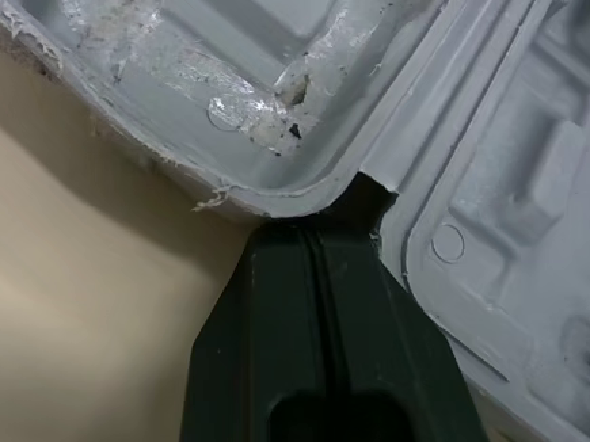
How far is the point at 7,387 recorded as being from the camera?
0.288 feet

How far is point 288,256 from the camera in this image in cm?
7.9

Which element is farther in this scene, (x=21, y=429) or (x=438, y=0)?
(x=438, y=0)

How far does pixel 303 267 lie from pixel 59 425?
5.0cm

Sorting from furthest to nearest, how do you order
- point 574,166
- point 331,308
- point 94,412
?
point 574,166
point 94,412
point 331,308

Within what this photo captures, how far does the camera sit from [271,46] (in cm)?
10.8

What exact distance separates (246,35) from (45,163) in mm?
47

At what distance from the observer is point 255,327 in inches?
2.52

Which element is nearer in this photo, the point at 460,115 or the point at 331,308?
the point at 331,308

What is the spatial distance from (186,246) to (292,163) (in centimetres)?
2.5

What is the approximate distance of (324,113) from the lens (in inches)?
4.23

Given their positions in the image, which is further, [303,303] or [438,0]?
[438,0]

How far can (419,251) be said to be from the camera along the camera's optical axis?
0.089 meters

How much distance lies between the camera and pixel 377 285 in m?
0.074

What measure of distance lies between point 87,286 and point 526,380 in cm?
7.7

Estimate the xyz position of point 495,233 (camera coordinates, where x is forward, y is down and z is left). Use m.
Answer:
(0.111, 0.002, -0.040)

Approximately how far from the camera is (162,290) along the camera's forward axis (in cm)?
9.9

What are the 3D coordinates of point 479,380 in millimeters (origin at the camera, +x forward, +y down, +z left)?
(86, 25, -28)

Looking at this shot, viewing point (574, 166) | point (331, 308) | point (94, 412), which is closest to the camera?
point (331, 308)

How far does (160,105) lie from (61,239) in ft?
0.101

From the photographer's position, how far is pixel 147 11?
101 millimetres

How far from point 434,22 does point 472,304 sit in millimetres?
56

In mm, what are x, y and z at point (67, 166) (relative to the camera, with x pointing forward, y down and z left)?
(97, -10, 43)
